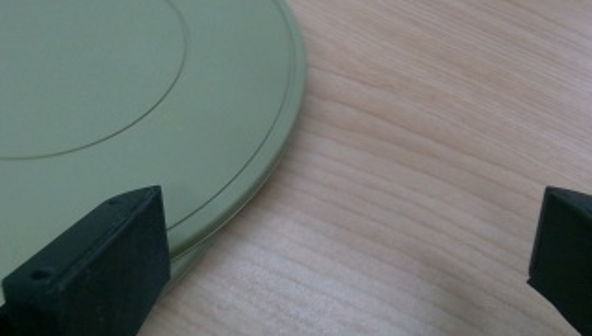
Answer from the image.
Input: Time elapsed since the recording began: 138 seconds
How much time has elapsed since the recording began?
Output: 138 seconds
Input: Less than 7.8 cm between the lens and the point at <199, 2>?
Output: no
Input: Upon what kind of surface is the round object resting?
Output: The round object is resting on a surface with a wood-grain pattern.
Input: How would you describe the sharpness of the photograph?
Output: The image is somewhat soft and lacks fine, crisp detail.
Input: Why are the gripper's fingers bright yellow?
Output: They are not yellow; they are black.
